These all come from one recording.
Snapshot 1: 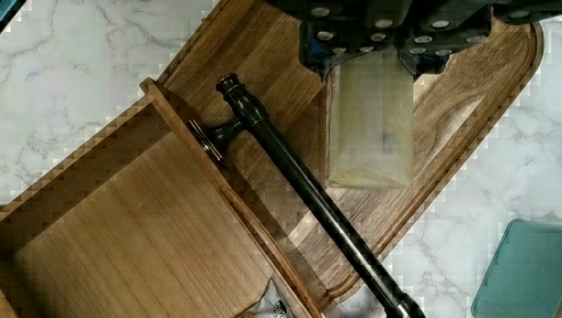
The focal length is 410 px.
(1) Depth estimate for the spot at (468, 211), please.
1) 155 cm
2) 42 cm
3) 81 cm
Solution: 2) 42 cm
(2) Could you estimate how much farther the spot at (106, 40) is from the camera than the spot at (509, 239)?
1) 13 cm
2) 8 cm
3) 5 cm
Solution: 2) 8 cm
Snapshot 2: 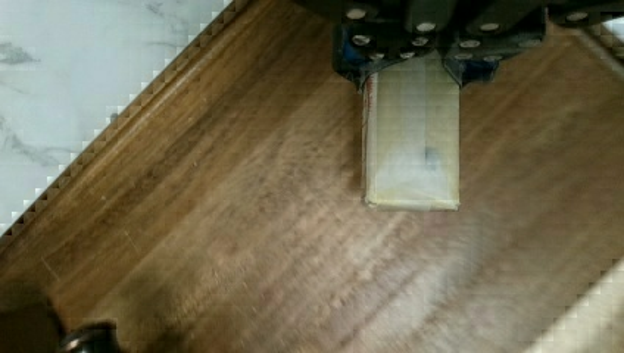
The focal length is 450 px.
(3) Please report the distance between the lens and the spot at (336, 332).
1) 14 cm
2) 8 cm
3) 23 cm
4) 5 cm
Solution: 3) 23 cm
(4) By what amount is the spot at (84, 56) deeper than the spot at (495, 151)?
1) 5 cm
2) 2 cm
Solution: 1) 5 cm
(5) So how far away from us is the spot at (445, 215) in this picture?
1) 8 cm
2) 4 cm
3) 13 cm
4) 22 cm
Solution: 4) 22 cm
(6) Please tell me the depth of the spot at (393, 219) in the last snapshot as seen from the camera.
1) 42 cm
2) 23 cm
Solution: 2) 23 cm
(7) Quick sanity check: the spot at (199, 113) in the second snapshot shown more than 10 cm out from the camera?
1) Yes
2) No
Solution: 1) Yes
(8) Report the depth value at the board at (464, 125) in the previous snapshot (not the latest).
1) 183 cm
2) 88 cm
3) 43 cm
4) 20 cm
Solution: 3) 43 cm
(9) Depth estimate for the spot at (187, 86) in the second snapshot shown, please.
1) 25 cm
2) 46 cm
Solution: 1) 25 cm
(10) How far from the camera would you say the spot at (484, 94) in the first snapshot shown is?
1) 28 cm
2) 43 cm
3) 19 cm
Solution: 2) 43 cm
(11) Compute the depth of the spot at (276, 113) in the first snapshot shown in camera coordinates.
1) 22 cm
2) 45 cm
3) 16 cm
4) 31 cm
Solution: 2) 45 cm
